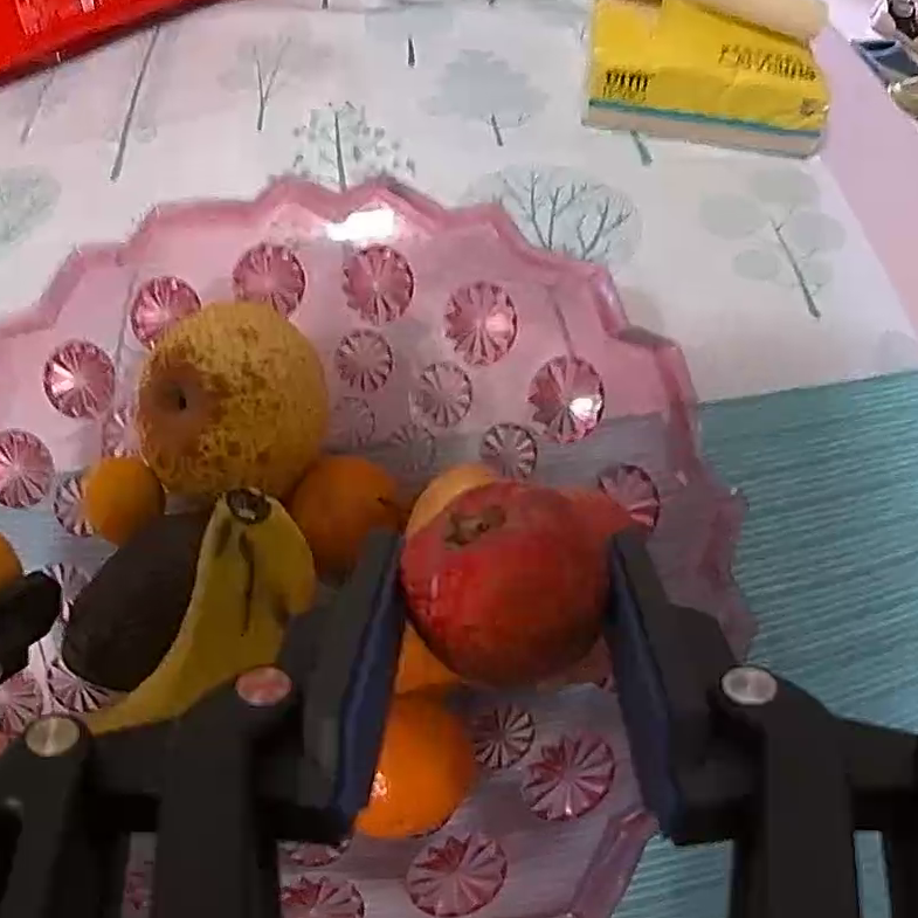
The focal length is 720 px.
Quick one: tapping the red apple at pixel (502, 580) to move it farther from the banana. right or left side, as seen in the image? -> Left
Suppose a hand passes sideways just in front of the lens, blocking the yellow pack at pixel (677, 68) earlier than the red apple. From which side, left or right, did it enter? -> Right
If a robot wrongly reported which side of the banana the yellow pack is on, what did it report, right or left? -> Left
If the yellow pack and the red apple were moved into a crowded drawer, which would need the larger clear patch, the yellow pack or the red apple? -> The yellow pack
A curtain is lowered over the photo from its top edge. Which of the yellow pack or the red apple gets covered first? -> The yellow pack
